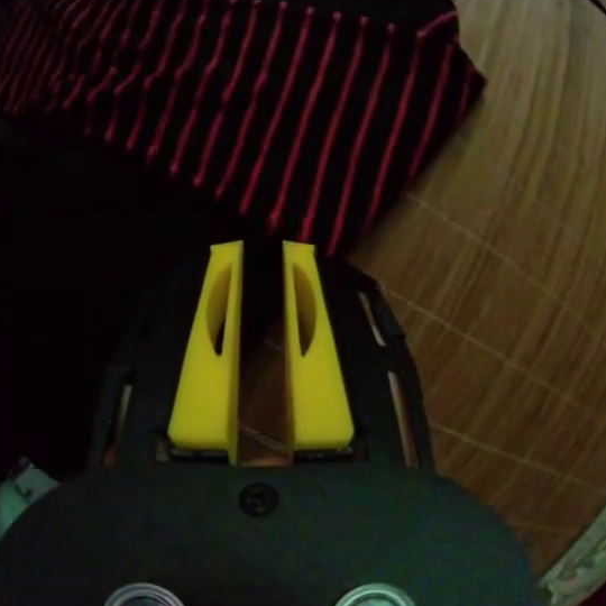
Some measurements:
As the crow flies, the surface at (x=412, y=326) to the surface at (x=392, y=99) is 17.7 cm.
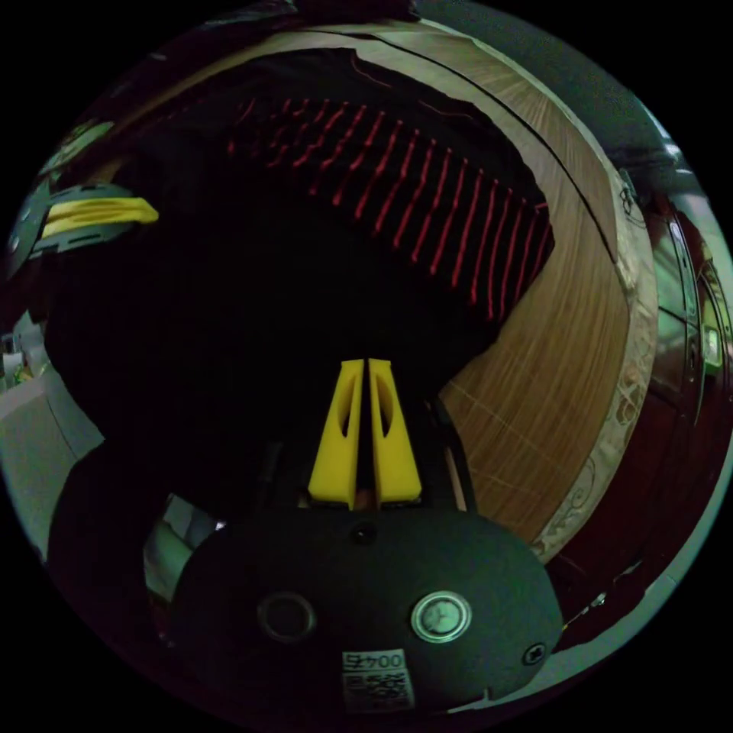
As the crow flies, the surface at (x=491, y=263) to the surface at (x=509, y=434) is 24.6 cm.
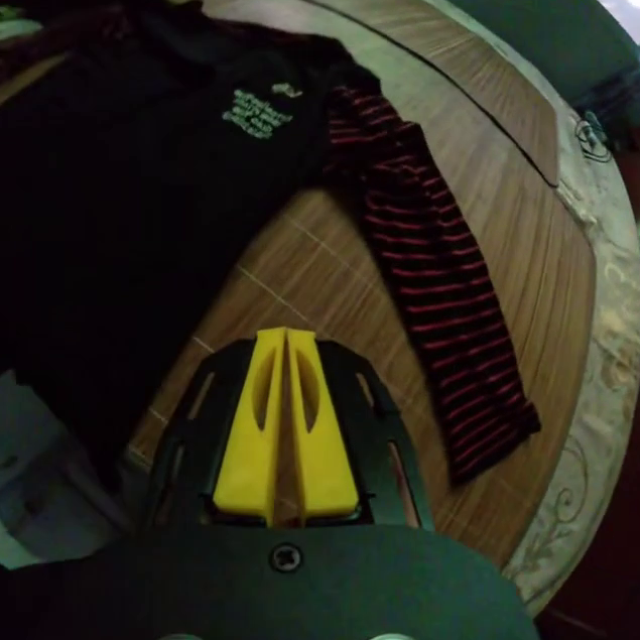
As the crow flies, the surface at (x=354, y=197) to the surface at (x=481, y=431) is 34.9 cm.
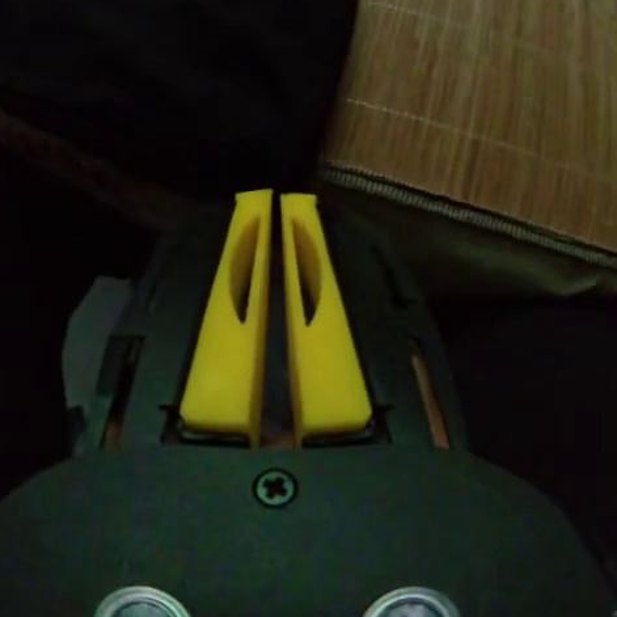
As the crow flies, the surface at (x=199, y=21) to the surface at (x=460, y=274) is 24.7 cm.
